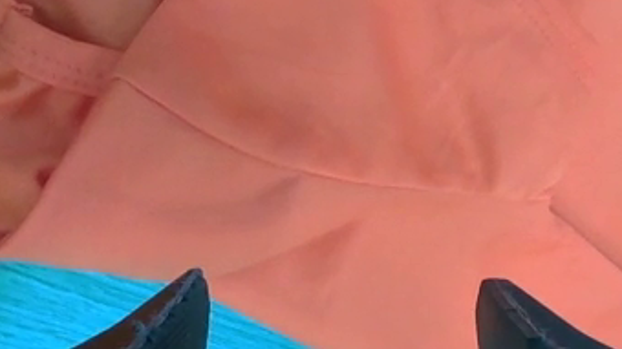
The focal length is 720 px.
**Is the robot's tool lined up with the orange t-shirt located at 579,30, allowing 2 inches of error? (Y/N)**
N

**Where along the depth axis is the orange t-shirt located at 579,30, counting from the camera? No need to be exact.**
Somewhere near 12 inches.

